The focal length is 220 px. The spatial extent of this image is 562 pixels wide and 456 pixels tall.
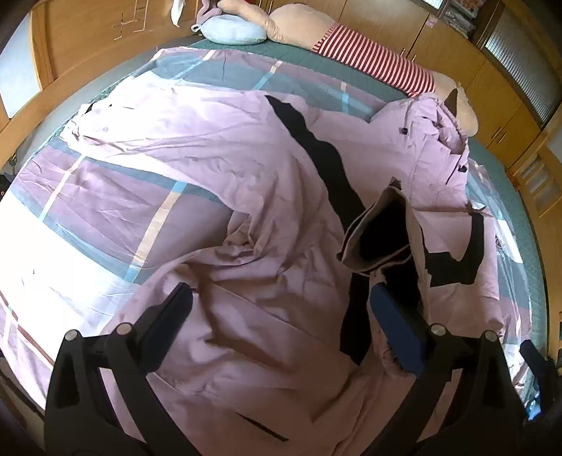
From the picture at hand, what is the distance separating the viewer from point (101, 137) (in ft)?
0.823

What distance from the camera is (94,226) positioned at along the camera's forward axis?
200mm

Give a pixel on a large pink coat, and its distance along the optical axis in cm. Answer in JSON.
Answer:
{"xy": [244, 166], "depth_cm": 23.7}

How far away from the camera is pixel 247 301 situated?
0.159 metres

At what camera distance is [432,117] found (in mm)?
486

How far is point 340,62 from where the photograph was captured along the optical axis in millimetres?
716

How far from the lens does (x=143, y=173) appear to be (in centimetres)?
25.6

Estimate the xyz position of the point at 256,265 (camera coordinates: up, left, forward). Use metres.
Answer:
(-0.032, 0.021, 0.183)

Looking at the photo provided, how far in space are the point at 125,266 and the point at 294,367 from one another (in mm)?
199

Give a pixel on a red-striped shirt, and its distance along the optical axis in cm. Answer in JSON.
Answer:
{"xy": [369, 56], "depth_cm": 66.2}

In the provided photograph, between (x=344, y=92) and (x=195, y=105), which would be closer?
(x=195, y=105)

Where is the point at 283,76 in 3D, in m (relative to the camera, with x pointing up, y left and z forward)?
(0.411, -0.006, 0.491)

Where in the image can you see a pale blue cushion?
(234, 30)

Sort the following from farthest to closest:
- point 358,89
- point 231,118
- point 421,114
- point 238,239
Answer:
point 358,89 → point 421,114 → point 231,118 → point 238,239

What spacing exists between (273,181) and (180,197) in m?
0.120

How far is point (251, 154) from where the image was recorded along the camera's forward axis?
0.825 feet

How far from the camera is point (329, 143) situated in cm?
32.2

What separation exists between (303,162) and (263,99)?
147mm

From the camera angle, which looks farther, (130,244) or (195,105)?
(195,105)

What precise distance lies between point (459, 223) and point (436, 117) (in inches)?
15.49
